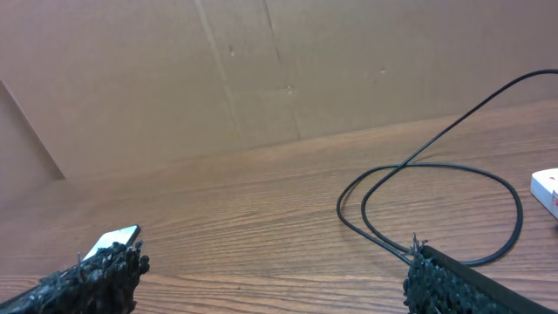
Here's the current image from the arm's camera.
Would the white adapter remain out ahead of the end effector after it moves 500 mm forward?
Nope
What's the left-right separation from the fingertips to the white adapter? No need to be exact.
Estimate: 284 mm to the right.
